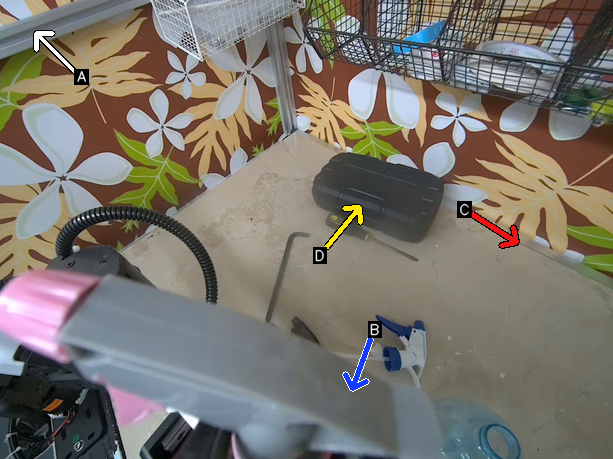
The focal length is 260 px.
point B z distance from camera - 3 inches.
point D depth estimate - 21 inches.
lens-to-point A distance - 15 inches.
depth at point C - 20 inches.
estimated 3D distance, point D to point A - 24 inches.
